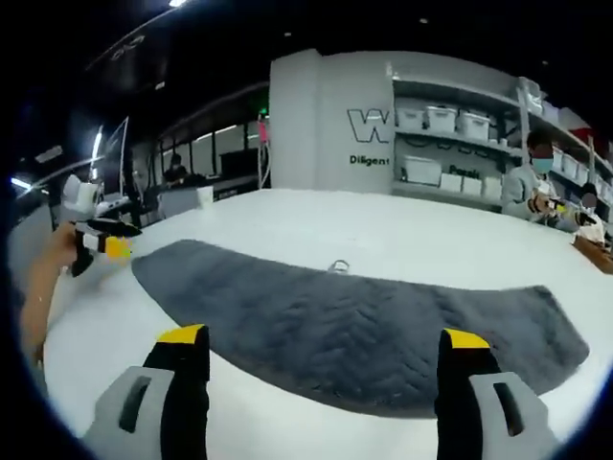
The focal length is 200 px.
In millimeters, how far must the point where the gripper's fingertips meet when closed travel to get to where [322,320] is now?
71

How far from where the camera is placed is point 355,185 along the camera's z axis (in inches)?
99.39

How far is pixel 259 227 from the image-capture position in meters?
0.493

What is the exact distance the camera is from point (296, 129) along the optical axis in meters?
2.394

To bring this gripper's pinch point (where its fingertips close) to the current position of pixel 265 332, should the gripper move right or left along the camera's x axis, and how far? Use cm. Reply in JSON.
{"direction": "left", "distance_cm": 6.0}

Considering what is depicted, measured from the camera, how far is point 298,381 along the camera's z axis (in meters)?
0.131

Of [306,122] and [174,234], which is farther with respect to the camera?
[306,122]

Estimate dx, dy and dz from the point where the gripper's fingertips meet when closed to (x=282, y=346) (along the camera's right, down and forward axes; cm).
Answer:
(-4.2, 4.3, 3.7)

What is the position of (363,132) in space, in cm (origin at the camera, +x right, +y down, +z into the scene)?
(59.6, -131.5, 225.5)

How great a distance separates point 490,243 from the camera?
0.365 metres

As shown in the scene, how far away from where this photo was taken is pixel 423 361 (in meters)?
0.134

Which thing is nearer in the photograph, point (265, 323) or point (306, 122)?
point (265, 323)

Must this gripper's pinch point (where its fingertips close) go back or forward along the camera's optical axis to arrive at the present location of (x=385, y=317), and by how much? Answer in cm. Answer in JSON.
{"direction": "forward", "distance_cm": 6.3}

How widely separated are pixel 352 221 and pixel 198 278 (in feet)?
1.263

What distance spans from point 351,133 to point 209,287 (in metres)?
2.554

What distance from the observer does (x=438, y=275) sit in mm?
269

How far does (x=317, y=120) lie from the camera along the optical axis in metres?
2.301

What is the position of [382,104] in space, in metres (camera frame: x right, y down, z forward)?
(0.830, -1.652, 2.037)

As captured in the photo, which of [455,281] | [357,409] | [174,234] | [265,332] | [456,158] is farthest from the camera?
[456,158]

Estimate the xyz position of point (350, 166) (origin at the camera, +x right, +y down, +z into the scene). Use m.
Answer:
(0.438, -0.913, 2.460)

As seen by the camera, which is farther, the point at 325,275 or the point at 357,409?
the point at 325,275

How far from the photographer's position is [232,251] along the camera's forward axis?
34.4 cm

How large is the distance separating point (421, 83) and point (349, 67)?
1106 millimetres

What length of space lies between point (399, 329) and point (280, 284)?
15.4cm

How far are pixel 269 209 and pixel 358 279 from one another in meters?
0.479

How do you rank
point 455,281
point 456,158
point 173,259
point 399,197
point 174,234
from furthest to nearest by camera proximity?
point 456,158 → point 399,197 → point 174,234 → point 173,259 → point 455,281

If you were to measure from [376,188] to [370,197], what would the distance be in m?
1.769
